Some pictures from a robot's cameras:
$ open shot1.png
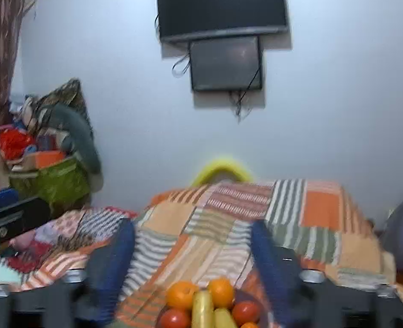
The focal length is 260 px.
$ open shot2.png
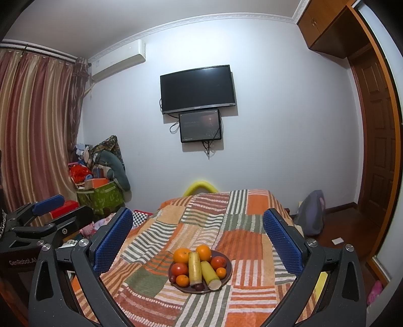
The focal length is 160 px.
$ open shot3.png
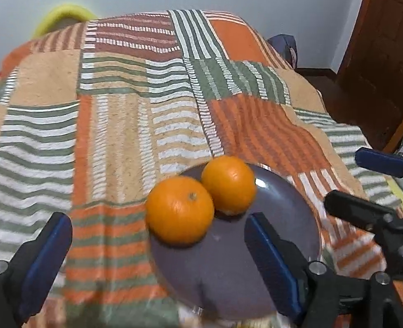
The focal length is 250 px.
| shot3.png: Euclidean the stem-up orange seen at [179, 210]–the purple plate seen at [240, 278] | 0.3 feet. |
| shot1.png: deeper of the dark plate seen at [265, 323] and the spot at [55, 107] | The spot at [55, 107]. |
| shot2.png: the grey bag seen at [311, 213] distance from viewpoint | 3.8 feet. |
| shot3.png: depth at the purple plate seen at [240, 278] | 0.8 feet. |
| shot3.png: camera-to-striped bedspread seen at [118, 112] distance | 1.2 feet. |
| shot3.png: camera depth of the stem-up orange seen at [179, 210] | 0.7 feet. |
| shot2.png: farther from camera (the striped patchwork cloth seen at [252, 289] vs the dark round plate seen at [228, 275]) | The dark round plate. |
